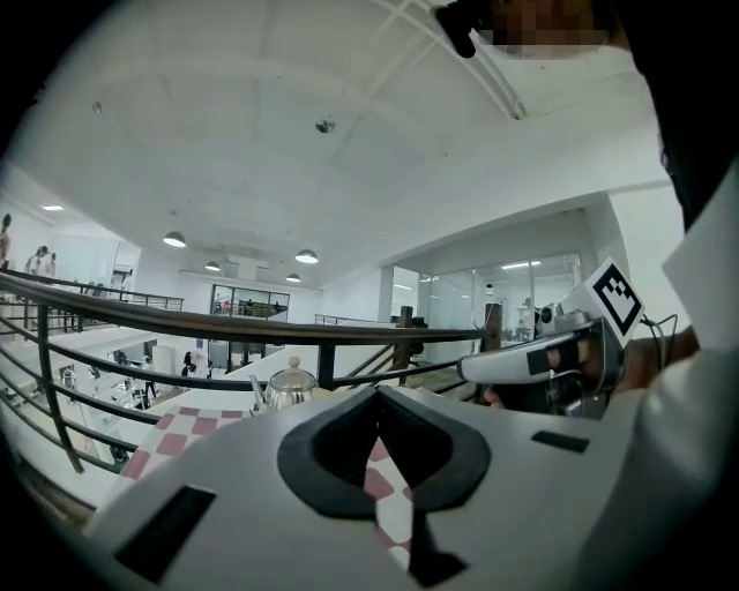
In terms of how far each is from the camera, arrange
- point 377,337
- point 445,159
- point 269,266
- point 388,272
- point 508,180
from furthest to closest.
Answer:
point 269,266 > point 388,272 > point 445,159 > point 508,180 > point 377,337

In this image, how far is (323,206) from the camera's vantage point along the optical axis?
11.652ft

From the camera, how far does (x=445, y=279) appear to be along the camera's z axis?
4.398 m

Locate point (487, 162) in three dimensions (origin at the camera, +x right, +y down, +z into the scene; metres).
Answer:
(1.389, -1.634, 1.551)

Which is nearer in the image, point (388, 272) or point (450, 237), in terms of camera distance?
point (450, 237)

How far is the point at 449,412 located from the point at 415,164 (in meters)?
3.341

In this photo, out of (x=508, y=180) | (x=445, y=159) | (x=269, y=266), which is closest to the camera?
(x=508, y=180)

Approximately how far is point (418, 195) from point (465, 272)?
2.327 m

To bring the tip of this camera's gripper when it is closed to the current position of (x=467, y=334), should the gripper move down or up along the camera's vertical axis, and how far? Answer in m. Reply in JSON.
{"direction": "down", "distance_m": 0.216}

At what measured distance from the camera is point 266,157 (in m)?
2.271

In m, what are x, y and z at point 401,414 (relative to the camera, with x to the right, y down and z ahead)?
(0.015, 0.061, 0.080)

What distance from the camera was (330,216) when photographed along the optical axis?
3891 mm

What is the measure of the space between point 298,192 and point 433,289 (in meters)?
4.074

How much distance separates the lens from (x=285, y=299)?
6.002 meters

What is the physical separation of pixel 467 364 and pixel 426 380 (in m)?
3.467

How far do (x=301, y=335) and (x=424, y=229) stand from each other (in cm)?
237.0

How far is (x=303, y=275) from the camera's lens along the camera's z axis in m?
5.953

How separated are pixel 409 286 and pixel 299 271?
3.874 meters

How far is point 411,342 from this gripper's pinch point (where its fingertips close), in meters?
0.818

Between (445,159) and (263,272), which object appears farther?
(263,272)

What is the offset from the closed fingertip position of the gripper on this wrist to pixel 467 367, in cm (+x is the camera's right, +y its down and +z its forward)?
(7.6, 0.9, 2.7)

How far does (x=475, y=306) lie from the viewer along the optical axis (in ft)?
12.013

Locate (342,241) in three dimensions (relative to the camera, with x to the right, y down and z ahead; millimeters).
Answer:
(-854, -1586, 4779)

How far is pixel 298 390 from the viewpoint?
0.953 feet

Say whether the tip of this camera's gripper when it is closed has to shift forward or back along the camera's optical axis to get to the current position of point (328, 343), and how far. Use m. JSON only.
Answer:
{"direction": "forward", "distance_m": 0.537}

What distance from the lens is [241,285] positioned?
206.72 inches
